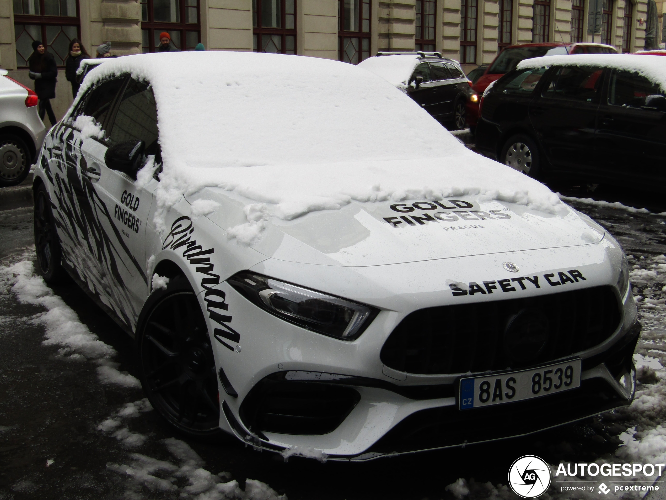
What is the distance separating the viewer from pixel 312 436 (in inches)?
96.7

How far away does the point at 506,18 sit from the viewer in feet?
93.2

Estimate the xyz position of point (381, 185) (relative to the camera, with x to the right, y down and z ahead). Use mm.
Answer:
(205, -274, 3164)

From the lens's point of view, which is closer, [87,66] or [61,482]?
[61,482]

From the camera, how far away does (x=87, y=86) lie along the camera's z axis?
4707 millimetres

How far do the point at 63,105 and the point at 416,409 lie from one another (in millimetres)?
15064

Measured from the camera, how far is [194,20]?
17953 millimetres

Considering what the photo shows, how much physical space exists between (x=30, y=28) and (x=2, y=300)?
12175mm

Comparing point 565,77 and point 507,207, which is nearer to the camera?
point 507,207

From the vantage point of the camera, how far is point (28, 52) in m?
15.2

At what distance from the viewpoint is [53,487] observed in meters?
2.65

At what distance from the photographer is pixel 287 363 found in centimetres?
240

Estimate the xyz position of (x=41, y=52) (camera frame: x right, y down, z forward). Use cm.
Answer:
(-520, -353, 1333)

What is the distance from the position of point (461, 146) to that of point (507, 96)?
566 centimetres

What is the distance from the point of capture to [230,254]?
2652 mm

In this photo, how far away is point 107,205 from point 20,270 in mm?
2093

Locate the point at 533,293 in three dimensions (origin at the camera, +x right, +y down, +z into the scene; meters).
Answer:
(0.67, 0.15, 2.50)

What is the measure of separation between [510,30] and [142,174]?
27.7m

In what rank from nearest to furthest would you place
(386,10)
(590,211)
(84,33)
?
(590,211) → (84,33) → (386,10)

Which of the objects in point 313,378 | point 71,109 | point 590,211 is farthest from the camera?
point 590,211

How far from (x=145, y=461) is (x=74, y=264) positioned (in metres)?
1.98

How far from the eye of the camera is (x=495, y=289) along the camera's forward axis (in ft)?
8.11

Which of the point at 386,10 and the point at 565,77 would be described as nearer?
the point at 565,77
